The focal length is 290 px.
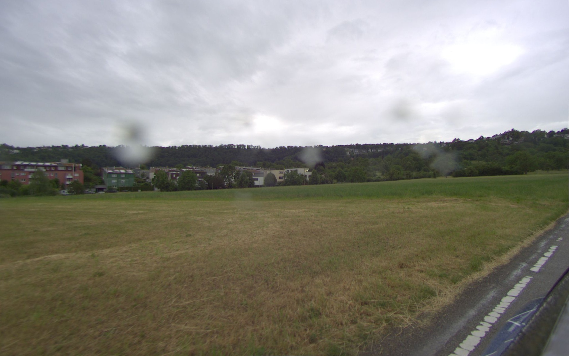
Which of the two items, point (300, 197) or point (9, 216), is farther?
point (300, 197)

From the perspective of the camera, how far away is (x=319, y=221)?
9.46 m

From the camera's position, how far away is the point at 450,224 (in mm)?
8611

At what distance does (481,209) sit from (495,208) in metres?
0.94

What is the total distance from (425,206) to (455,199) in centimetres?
397

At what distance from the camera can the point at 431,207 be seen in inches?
517

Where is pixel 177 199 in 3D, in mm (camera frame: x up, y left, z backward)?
(-1925, 8408, -23951)

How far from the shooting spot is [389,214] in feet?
34.9

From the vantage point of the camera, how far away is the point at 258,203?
1747 centimetres

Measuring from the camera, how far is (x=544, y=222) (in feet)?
29.8

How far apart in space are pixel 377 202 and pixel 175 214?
34.3 feet

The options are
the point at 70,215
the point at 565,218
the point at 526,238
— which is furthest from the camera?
the point at 70,215

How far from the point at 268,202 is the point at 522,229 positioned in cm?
1276

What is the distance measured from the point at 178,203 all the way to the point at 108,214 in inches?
245

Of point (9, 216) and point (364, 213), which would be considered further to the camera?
point (9, 216)

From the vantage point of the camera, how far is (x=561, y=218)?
10466 millimetres

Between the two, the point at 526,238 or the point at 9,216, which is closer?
the point at 526,238

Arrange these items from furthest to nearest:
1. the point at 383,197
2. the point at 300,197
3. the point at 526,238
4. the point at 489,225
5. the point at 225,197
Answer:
the point at 225,197
the point at 300,197
the point at 383,197
the point at 489,225
the point at 526,238

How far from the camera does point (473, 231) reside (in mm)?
7696

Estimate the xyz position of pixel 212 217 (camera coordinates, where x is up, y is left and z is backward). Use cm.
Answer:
(-162, 270, -1171)

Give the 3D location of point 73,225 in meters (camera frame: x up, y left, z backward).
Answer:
(-1.69, 7.15, -10.13)

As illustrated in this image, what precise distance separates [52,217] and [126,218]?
3854 mm

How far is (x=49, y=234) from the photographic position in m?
8.26
